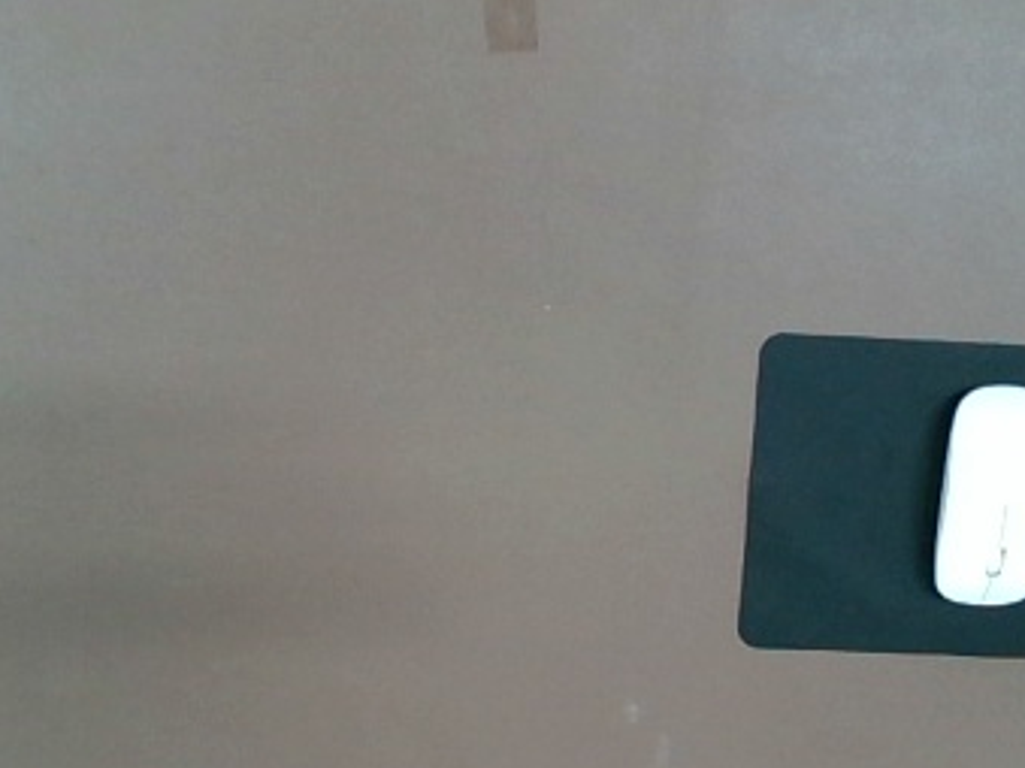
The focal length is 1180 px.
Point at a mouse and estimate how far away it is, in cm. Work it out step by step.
Pixel: (999, 512)
Edges: (987, 604), (1017, 386)
Size in the image = √((1017 − 987)² + (604 − 386)²) = 220 px
Actual size ≈ 11.0 cm
Distance from the camera = focal length × actual size ÷ size in the image = 1180 × 11.0 ÷ 220 = 59.0 cm
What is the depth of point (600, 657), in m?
0.60
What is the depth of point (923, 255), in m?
0.57
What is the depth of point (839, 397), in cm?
58.1
